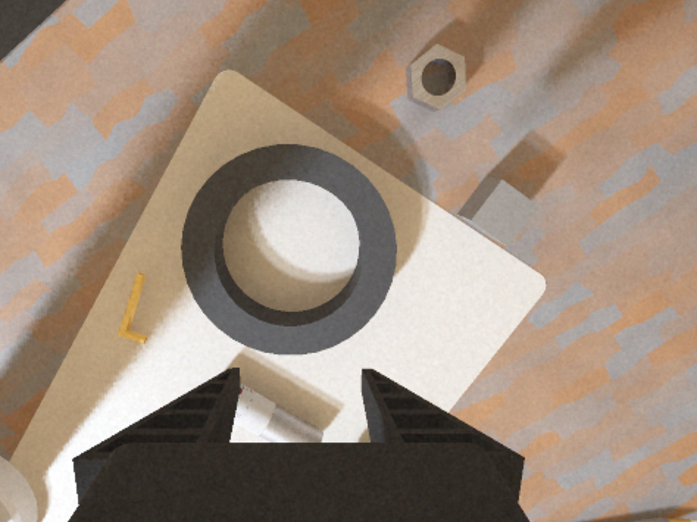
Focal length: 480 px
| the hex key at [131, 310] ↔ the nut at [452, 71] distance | 21.2 cm |
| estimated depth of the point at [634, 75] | 26.0 cm |
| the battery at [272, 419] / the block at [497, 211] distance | 16.6 cm |
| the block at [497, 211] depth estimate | 24.6 cm |
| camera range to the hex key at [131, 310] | 26.3 cm |
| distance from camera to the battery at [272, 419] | 26.8 cm |
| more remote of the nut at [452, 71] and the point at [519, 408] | the point at [519, 408] |
